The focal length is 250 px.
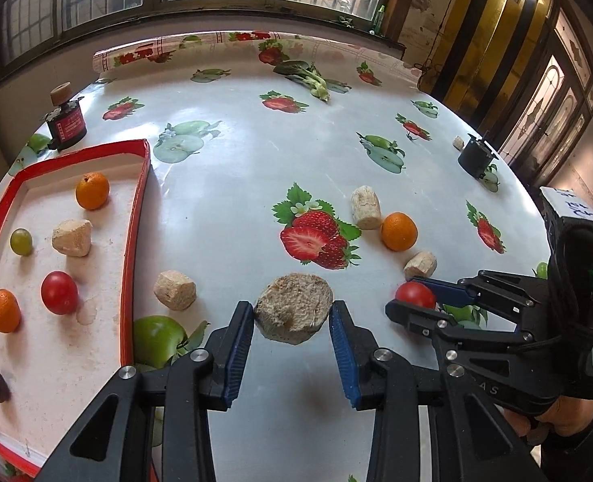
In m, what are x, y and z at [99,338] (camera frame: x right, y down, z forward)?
(-0.134, 0.066, 0.121)

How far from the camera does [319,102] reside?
38.3cm

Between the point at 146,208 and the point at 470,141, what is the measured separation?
19.86 inches

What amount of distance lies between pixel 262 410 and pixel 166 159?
0.815 ft

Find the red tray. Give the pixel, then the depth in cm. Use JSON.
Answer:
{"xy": [135, 221], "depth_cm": 15.8}

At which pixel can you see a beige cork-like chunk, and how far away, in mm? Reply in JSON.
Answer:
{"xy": [293, 307], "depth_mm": 109}

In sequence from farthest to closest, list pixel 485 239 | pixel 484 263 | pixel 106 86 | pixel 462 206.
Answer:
pixel 106 86, pixel 462 206, pixel 485 239, pixel 484 263

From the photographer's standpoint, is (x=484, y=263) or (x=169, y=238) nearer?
(x=169, y=238)

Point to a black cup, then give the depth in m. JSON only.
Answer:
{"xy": [475, 159], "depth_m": 0.348}

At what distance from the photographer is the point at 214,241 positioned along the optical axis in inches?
7.36

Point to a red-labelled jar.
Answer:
(66, 125)

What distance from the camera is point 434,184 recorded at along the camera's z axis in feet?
1.010

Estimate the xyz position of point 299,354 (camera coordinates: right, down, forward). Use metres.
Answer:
(0.002, 0.074, 0.151)

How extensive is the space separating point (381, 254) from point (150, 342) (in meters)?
0.197

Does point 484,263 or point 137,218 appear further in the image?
point 484,263

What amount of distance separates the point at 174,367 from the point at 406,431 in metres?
0.073

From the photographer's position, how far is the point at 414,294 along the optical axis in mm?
168

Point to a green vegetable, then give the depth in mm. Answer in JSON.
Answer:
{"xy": [311, 79], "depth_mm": 401}

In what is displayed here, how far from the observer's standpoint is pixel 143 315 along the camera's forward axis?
14.1 cm

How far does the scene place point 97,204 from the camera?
0.555ft

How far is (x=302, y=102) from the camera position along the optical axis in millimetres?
367

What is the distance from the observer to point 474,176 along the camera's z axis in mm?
367
